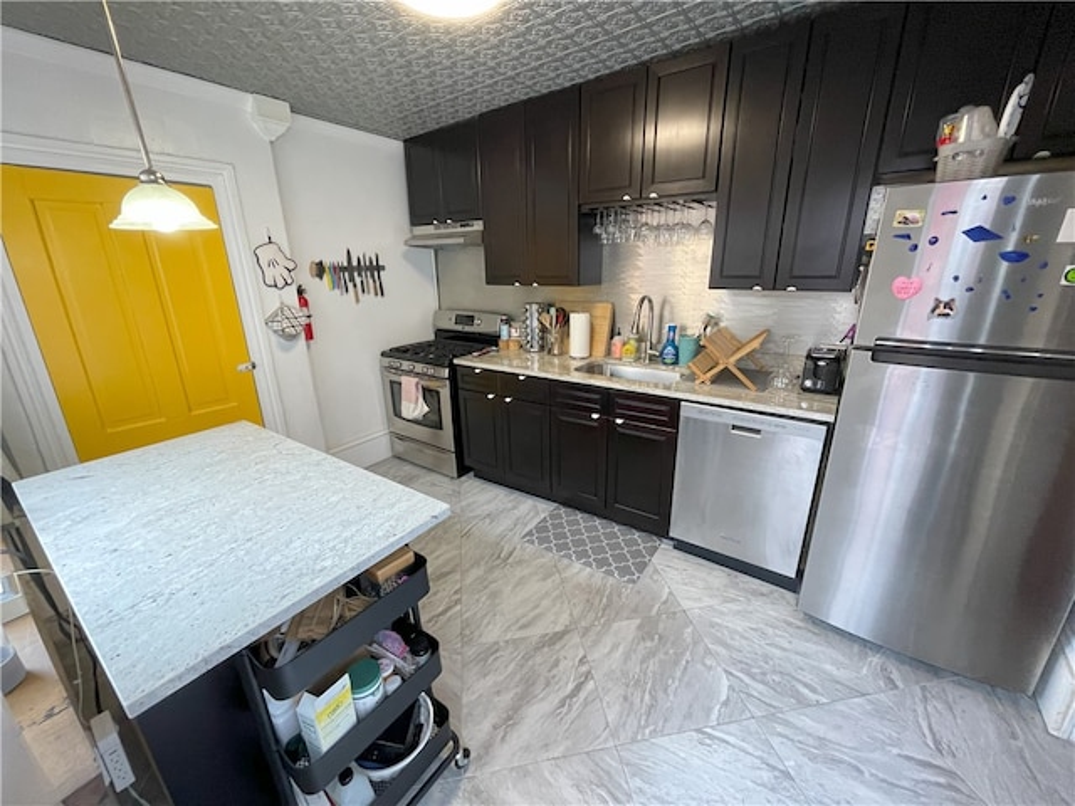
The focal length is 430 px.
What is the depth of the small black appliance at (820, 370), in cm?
199.6
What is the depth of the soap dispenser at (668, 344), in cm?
264.1
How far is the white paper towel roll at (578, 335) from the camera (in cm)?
287.6
